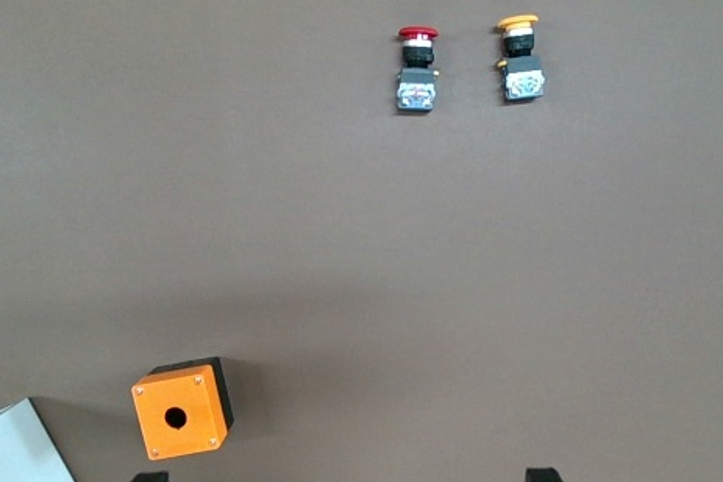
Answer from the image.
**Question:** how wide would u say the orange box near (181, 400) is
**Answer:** 8.7 centimeters.

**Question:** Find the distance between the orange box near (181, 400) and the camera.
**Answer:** 58.2 centimeters.

